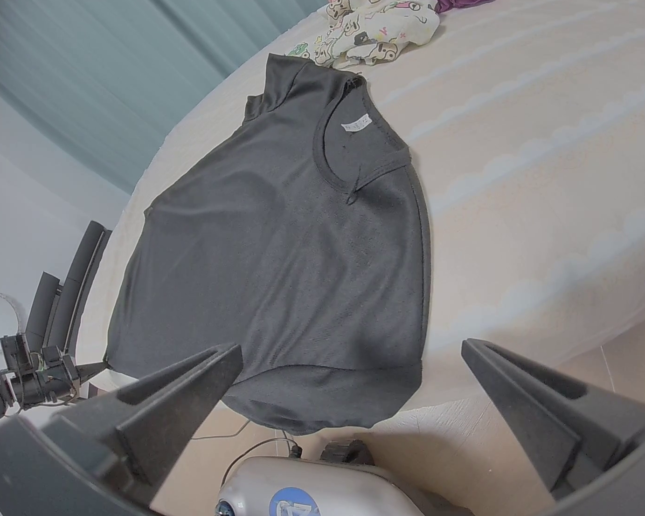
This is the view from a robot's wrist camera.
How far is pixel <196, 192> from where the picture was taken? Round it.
0.40 m
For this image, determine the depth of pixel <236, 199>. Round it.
0.30 m
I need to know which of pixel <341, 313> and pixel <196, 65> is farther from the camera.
pixel <196, 65>
